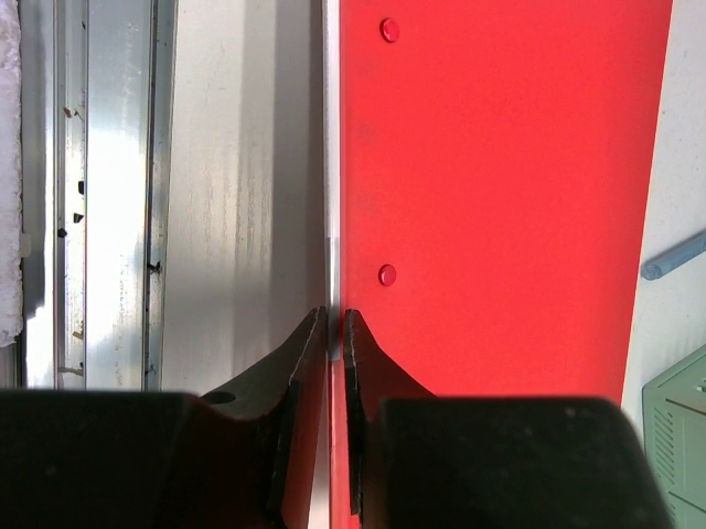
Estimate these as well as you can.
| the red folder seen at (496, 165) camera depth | 19.0 cm |
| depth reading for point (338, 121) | 14.1 cm |
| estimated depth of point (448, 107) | 17.2 cm |
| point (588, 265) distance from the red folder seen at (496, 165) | 9.3 cm |
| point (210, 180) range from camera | 15.9 cm |
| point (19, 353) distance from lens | 14.2 cm |
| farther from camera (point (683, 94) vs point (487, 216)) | Point (683, 94) |
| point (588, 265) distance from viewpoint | 23.8 cm |
